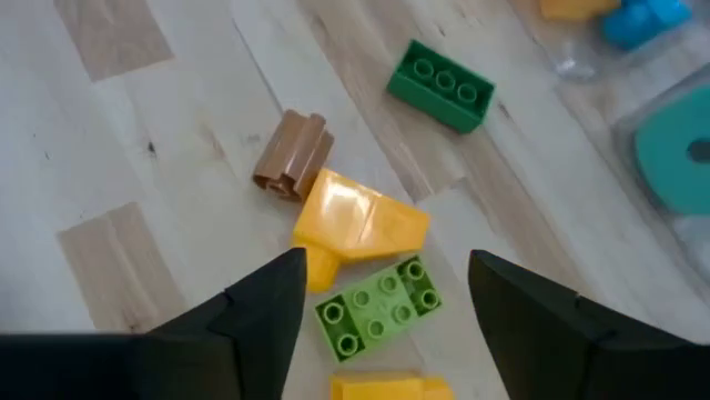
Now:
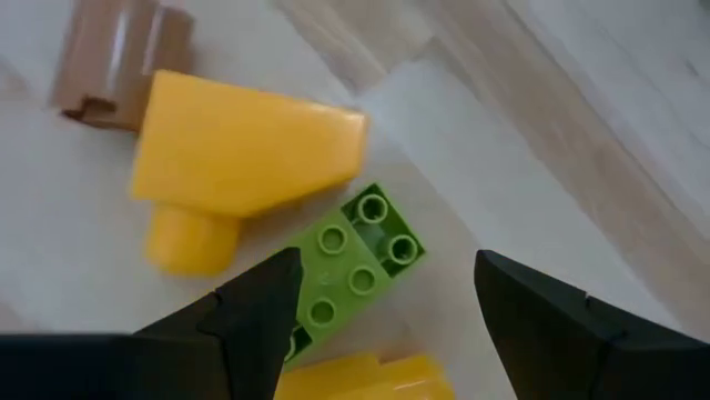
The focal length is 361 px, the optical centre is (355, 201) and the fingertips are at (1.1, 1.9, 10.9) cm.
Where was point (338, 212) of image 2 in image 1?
[394, 268]
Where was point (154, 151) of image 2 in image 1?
[312, 210]
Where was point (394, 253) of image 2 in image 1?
[424, 300]
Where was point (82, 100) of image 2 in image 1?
[280, 176]
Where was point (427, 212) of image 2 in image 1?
[446, 281]
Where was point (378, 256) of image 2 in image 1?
[413, 301]
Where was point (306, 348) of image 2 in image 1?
[361, 351]
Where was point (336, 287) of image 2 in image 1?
[387, 314]
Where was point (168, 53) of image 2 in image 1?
[320, 157]
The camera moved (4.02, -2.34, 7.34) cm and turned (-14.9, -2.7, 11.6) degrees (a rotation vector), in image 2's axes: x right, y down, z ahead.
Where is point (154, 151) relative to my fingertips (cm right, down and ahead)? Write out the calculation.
Match in image 1: (312, 210)
Lens distortion: small
Without the rotation = (312, 210) rotated by (14.9, 2.7, -11.6) degrees = (321, 122)
Parallax in x = 321 - 154 = 167 px
Pixels from centre = 321 - 355 = -34 px
Depth = (focal length * move right - pixels from centre * move ahead) / parallax = (361 * 4.02 - (-34) * 7.34) / 167 = (1451.22 - (-249.56)) / 167 = 1700.78 / 167 = 10.2 cm
Right of the camera = (x - centre x) * depth / focal length = (154 - 355) * 10.2 / 361 = -5.7 cm
Down from the camera = (y - centre y) * depth / focal length = (151 - 201) * 10.2 / 361 = -1.4 cm
From the fingertips = (right, down, depth) - fingertips = (-5.7, -1.4, 10.2) - (1.1, 1.9, 10.9) = (-6.8, -3.3, -0.7) cm
Between the fingers? no
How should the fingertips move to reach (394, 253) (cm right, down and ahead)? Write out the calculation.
Match in image 1: (424, 300)
Lens distortion: small
Without the rotation = (424, 300) rotated by (14.9, 2.7, -11.6) degrees = (448, 188)
Parallax in y = 188 - 253 = -65 px
Pixels from centre = 188 - 201 = -13 px
Depth = (focal length * move down - pixels from centre * move ahead) / parallax = (361 * (-2.34) - (-13) * 7.34) / (-65) = (-844.74 - (-95.42)) / (-65) = -749.32 / (-65) = 11.5 cm
Right of the camera = (x - centre x) * depth / focal length = (394 - 355) * 11.5 / 361 = 1.2 cm
Down from the camera = (y - centre y) * depth / focal length = (253 - 201) * 11.5 / 361 = 1.7 cm
From the fingertips = (right, down, depth) - fingertips = (1.2, 1.7, 11.5) - (1.1, 1.9, 10.9) = (0.1, -0.2, 0.6) cm
Between the fingers? maybe
